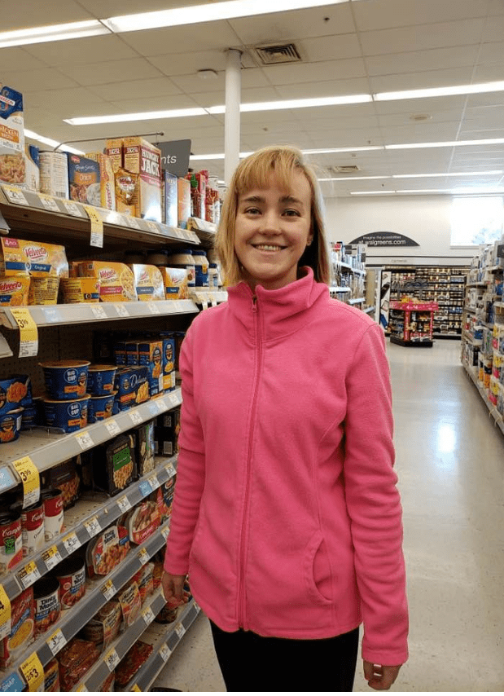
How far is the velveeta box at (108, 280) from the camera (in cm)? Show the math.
Edges: (77, 274), (133, 274)
Actual size ≈ 20.2 cm
Size in pixels = 133 - 77 = 56 px
Focal length ≈ 540 px
Depth = focal length · actual size / size in pixels = 540 · 20.2 / 56 = 194.8 cm
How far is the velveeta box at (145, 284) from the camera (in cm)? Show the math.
Edges: (147, 264), (147, 301)
Actual size ≈ 14.8 cm
Size in pixels = 301 - 264 = 37 px
Depth = focal length · actual size / size in pixels = 540 · 14.8 / 37 = 216.0 cm
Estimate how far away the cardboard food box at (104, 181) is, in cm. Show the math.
Edges: (98, 152), (114, 210)
Actual size ≈ 21.4 cm
Size in pixels = √((114 - 98)² + (210 - 152)²) = 60 px
Depth = focal length · actual size / size in pixels = 540 · 21.4 / 60 = 192.6 cm
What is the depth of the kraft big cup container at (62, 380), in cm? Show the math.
Edges: (40, 365), (89, 365)
Actual size ≈ 16.1 cm
Size in pixels = 89 - 40 = 49 px
Depth = focal length · actual size / size in pixels = 540 · 16.1 / 49 = 177.4 cm
